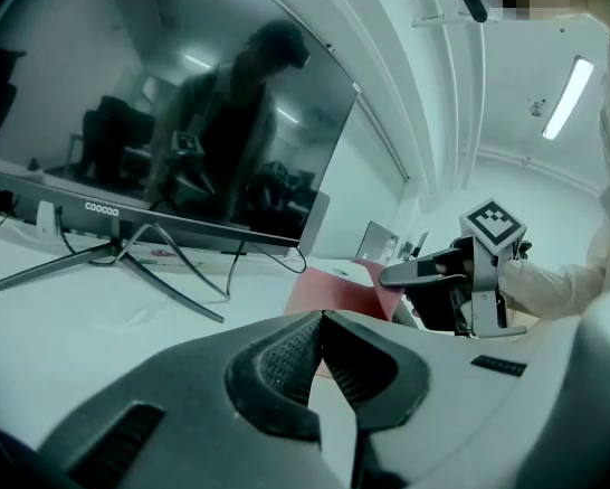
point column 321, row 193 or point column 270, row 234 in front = point column 270, row 234
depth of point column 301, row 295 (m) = 0.365
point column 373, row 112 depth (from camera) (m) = 0.948
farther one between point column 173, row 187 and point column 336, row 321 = point column 173, row 187
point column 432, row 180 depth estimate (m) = 1.932
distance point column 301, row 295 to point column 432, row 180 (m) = 2.628
